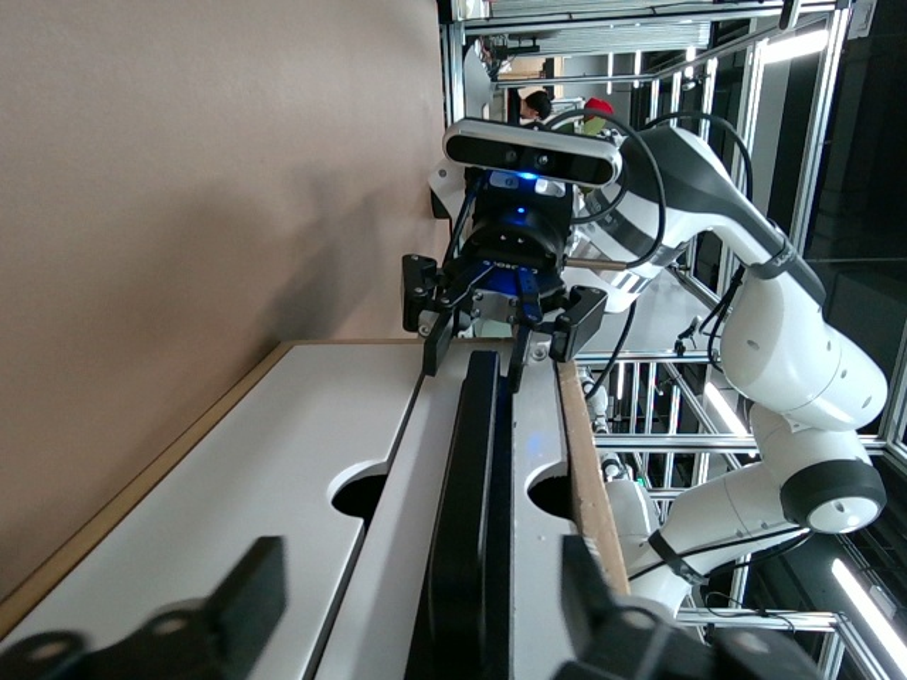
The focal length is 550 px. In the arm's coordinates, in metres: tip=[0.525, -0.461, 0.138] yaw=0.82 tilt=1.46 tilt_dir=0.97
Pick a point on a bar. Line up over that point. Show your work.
Bar: at (466, 539)
Going straight down, the gripper lands at: (423, 553)
Gap right in the image ≈ -0.006 m (measured parallel to the ground, though from here the point appears right of the landing spot)
Gap up in the image ≈ 0.007 m
Image right, in the arm's axes = (cos(yaw), sin(yaw)) = (cos(0.82), sin(0.82)) = (0.682, 0.731)
Image up, in the arm's axes = (-sin(yaw), cos(yaw)) = (-0.731, 0.682)
Move = gap right · image right + gap up · image up = -0.006 · (0.682, 0.731) + 0.007 · (-0.731, 0.682) = (-0.009, 0.000) m
Target = tip + move = (0.525, -0.461) + (-0.009, 0.000) = (0.516, -0.461) m
Distance to move = √((-0.009)² + 0.000²) = 0.009 m
Already lined up (within 0.02 m)? 0.009 < 0.02, so yes
